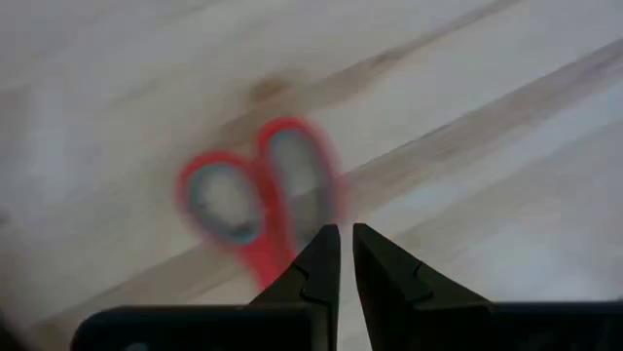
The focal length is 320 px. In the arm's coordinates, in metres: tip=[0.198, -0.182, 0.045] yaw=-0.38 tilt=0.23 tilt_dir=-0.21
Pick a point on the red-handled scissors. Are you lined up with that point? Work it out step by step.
Red-handled scissors: pixel (255, 195)
Going straight down, the gripper lands at: (310, 185)
Error right in the image ≈ -0.027 m
Error up in the image ≈ -0.002 m
Image right, in the arm's axes = (cos(yaw), sin(yaw)) = (cos(-0.38), sin(-0.38)) = (0.929, -0.371)
Image up, in the arm's axes = (-sin(yaw), cos(yaw)) = (0.371, 0.929)
Move = error right · image right + error up · image up = -0.027 · (0.929, -0.371) + (-0.002) · (0.371, 0.929) = (-0.026, 0.008) m
Goal = tip + move = (0.198, -0.182) + (-0.026, 0.008) = (0.172, -0.174) m
Distance to move = √((-0.026)² + 0.008²) = 0.027 m
Lined up (within 0.02 m)? 0.027 ≥ 0.02, so no
